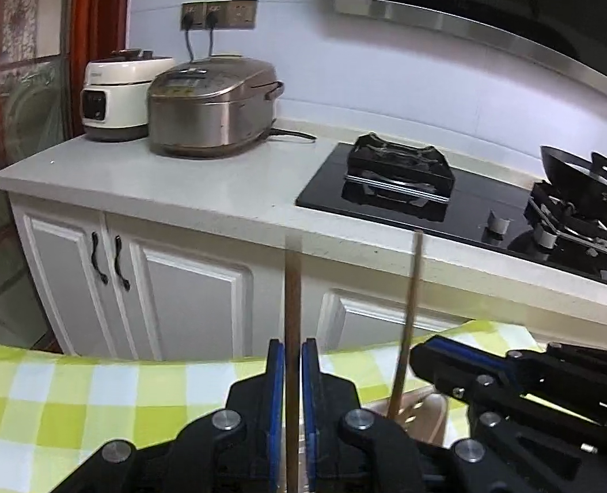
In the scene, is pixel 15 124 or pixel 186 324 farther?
pixel 15 124

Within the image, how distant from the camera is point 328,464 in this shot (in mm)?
65

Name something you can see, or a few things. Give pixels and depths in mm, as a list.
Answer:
- dark wok [588,185]: 536 mm
- table [64,404]: 293 mm
- metallic rice cooker [211,110]: 660 mm
- black gas hob [467,208]: 636 mm
- white cooker [116,101]: 755 mm
- white counter [179,185]: 594 mm

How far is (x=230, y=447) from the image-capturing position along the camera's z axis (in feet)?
0.230

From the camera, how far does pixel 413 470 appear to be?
57 millimetres

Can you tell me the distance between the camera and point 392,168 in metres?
0.645

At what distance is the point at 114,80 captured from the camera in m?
0.736

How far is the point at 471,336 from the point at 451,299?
2.58 inches

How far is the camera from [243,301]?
24.46 inches

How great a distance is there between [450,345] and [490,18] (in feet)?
2.813

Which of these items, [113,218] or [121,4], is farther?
[121,4]

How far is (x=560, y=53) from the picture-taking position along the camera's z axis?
2.056ft

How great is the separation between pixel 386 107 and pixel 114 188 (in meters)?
0.733

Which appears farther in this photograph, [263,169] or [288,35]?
[288,35]

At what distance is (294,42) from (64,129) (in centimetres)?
85.3

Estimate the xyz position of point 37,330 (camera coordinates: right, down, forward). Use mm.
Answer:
(-1017, 308, 1052)

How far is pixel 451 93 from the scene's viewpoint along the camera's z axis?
862 mm

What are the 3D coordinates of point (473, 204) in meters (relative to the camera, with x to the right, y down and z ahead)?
(0.344, -0.087, 0.660)
